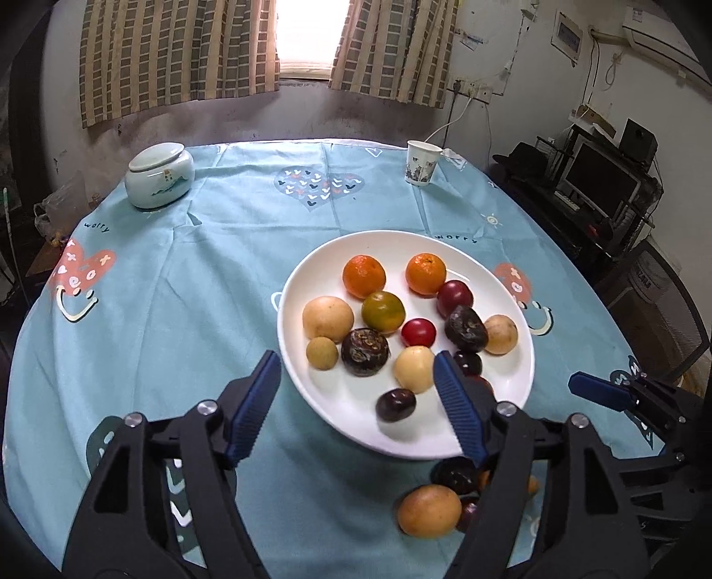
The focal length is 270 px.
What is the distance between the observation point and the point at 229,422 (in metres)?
0.071

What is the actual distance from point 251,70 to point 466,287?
37.46 inches

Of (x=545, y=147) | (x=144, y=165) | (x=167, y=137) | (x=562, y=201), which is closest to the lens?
(x=144, y=165)

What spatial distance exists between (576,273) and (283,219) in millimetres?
527

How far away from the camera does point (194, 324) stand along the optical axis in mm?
235

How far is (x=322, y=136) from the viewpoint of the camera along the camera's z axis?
1018mm

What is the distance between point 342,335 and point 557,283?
1.180ft

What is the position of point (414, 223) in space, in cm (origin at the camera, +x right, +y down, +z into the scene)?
(9.2, -9.1, 41.3)

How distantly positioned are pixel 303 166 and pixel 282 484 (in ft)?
1.681

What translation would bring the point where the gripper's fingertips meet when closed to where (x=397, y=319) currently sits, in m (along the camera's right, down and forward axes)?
(0.037, -0.002, 0.108)

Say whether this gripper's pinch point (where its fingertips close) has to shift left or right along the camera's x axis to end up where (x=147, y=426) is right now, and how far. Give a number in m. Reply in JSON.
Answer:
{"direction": "left", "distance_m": 0.068}

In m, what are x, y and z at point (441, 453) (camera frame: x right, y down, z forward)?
(0.060, 0.120, 0.158)

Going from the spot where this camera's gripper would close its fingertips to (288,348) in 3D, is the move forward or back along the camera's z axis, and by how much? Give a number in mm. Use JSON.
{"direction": "forward", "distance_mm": 72}

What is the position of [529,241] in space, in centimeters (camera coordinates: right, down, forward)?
(31.2, -7.3, 41.6)

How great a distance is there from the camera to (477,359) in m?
0.223

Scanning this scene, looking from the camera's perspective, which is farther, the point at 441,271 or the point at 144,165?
the point at 144,165

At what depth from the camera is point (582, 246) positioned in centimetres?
77.6

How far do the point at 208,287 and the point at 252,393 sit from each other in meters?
0.223

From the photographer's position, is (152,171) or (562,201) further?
(562,201)

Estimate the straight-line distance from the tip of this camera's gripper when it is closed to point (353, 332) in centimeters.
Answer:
9.7

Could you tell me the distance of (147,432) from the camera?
5.8cm

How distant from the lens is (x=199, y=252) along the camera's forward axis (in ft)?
0.991

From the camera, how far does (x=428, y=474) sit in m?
0.171

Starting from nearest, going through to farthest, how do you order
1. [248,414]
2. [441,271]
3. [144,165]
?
[248,414]
[441,271]
[144,165]

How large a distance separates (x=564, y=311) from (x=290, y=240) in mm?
403

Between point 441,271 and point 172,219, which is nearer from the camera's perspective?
point 441,271

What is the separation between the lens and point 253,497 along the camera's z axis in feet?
0.464
